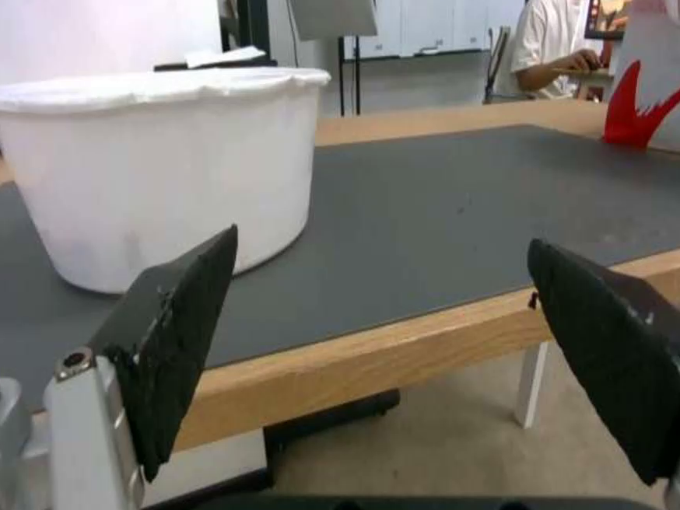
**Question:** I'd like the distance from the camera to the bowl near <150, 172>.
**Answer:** around 22.9 cm

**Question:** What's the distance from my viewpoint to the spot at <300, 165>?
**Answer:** around 29.2 cm

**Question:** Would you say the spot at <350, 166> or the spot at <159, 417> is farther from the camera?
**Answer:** the spot at <350, 166>

